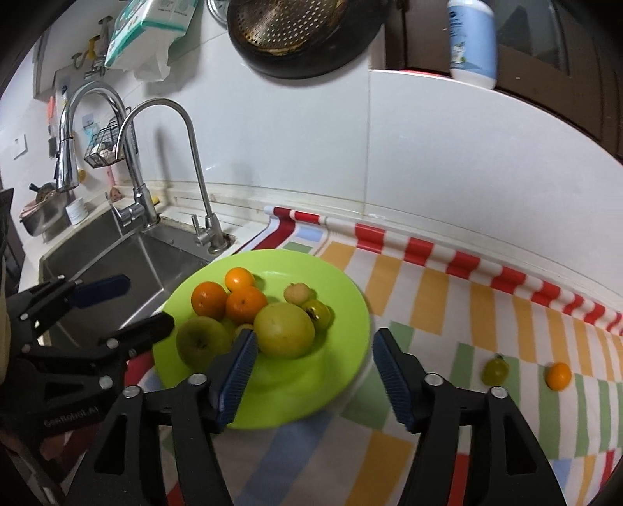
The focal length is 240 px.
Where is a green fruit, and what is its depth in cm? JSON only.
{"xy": [284, 329], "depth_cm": 18.0}
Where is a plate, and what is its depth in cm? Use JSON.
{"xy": [284, 390], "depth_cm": 17.3}
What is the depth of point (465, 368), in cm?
18.5
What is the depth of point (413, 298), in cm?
26.2
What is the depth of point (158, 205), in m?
0.55
